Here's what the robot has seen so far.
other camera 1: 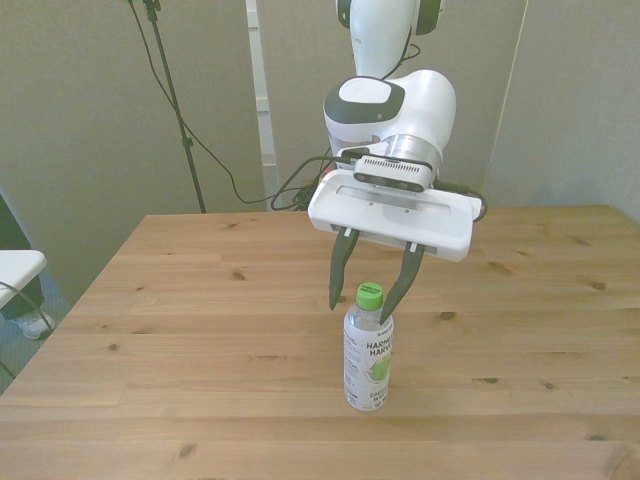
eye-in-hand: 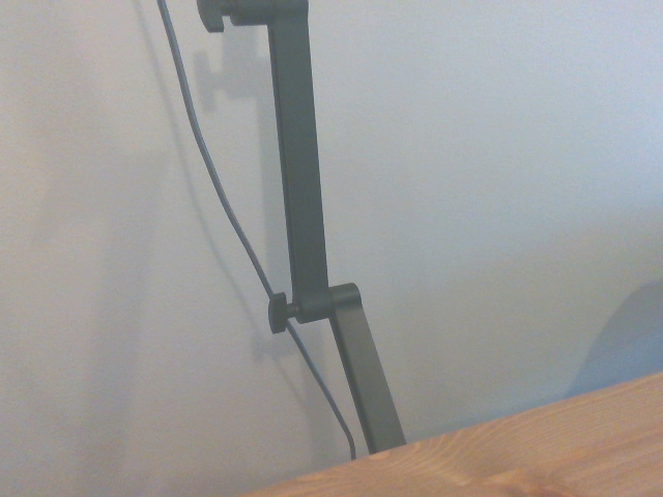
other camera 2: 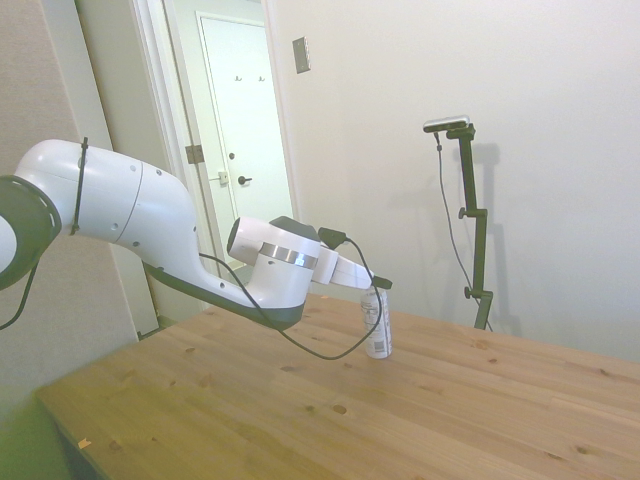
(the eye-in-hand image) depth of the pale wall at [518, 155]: 27 inches.
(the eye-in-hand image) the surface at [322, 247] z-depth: 19 inches.
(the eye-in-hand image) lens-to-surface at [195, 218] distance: 23 inches.
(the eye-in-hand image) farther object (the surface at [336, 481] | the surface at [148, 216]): The surface at [148, 216].
